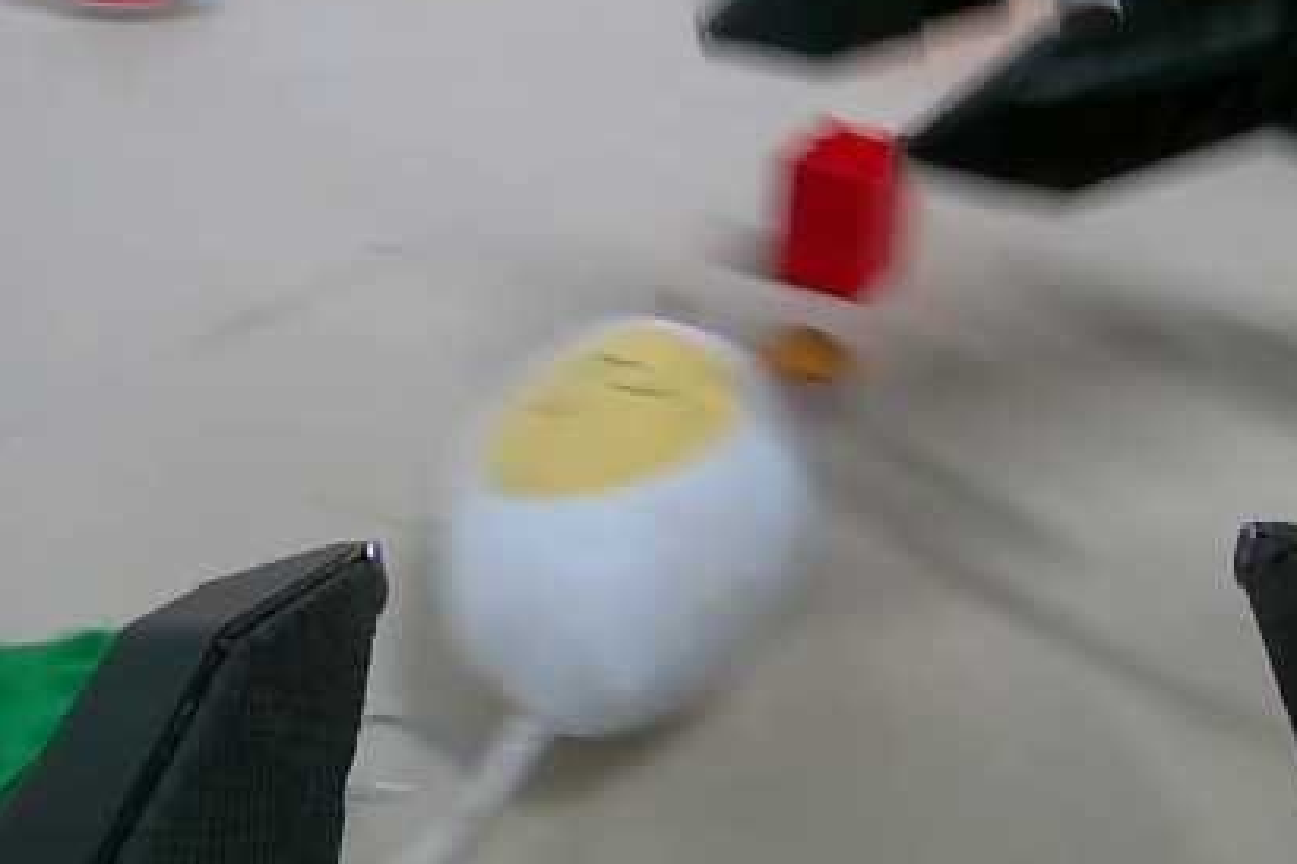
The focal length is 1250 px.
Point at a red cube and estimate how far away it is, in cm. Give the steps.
Pixel: (843, 226)
Opposite edges: (830, 293), (855, 127)
Apparent size = √((855 − 830)² + (293 − 127)²) = 168 px
Real size ≈ 4.6 cm
Depth = focal length × real size ÷ apparent size = 1250 × 4.6 ÷ 168 = 34.2 cm
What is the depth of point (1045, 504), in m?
0.278
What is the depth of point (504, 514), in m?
0.199
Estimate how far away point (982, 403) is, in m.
0.312
